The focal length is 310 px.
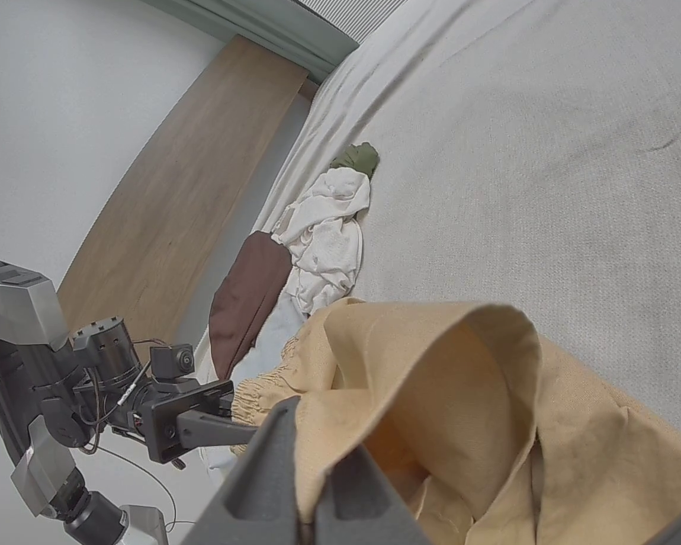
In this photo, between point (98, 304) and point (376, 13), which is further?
point (376, 13)

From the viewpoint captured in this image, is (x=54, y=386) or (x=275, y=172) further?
(x=275, y=172)

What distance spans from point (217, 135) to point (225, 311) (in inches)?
28.88

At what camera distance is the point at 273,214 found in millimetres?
886

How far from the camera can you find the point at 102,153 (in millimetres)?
833

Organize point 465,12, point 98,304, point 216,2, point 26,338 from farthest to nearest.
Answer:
point 216,2, point 98,304, point 465,12, point 26,338

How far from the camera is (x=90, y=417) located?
0.25 metres

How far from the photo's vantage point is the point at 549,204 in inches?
8.32

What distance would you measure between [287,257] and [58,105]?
1.11 m

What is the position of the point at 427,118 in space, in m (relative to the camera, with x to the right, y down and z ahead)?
(0.130, -0.218, 0.405)

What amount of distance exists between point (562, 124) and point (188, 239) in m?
0.99

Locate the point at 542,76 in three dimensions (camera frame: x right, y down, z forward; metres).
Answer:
(0.212, -0.191, 0.247)

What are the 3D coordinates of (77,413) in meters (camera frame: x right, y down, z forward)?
(-0.273, 0.160, 0.244)

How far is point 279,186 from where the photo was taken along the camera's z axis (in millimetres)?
964

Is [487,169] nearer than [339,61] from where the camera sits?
Yes

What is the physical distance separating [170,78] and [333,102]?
2.349 feet

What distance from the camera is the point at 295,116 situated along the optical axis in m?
1.26

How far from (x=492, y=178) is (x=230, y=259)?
3.012 ft

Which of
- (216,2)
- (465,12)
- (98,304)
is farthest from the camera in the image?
(216,2)

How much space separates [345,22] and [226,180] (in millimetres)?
848

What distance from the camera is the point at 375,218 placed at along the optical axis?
421 millimetres

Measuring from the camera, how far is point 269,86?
113.7cm

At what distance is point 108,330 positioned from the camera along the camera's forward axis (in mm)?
245
